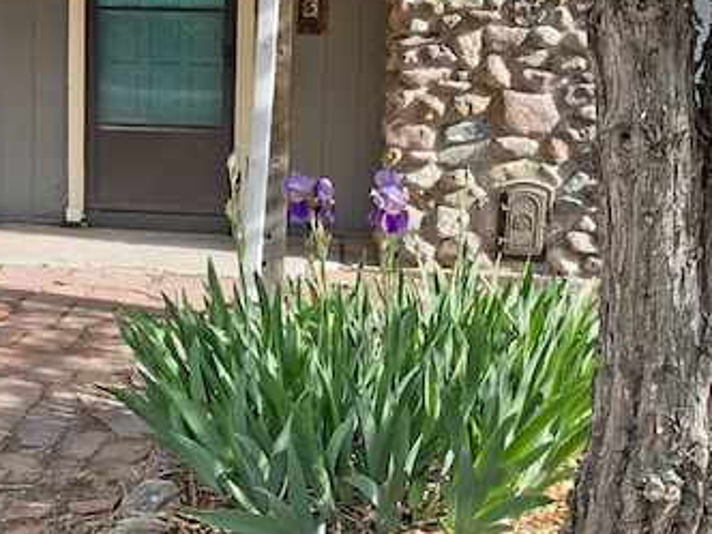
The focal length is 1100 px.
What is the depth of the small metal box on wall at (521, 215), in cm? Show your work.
Opposite edges: (525, 180), (525, 259)
Real span ≈ 40.2 cm
Span in pixels = 259 − 180 = 79 px
Depth = focal length × real span ÷ span in pixels = 1100 × 40.2 ÷ 79 = 559.7 cm
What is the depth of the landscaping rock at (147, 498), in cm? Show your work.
Opposite edges: (121, 501), (178, 492)
Real span ≈ 14.8 cm
Span in pixels = √((178 − 121)² + (501 − 492)²) = 58 px
Depth = focal length × real span ÷ span in pixels = 1100 × 14.8 ÷ 58 = 280.7 cm
